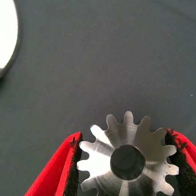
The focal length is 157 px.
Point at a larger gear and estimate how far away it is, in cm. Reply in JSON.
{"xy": [127, 163], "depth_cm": 7.4}
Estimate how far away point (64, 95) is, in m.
0.159
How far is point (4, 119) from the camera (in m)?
0.154
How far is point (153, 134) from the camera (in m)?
0.077
